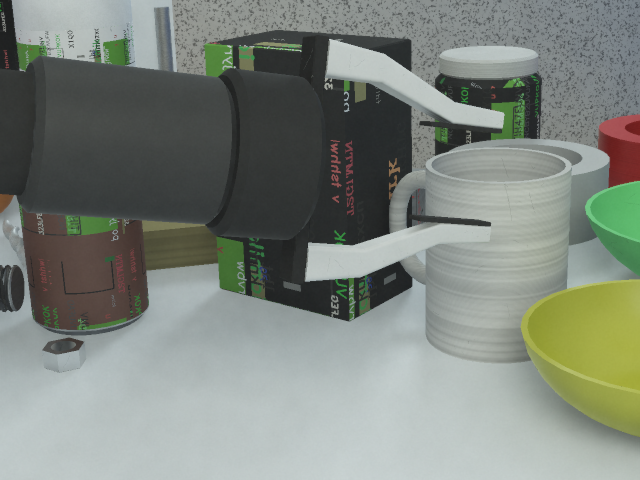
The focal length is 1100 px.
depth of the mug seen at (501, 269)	540 millimeters
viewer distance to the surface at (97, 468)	469 millimeters
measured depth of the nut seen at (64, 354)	560 millimeters
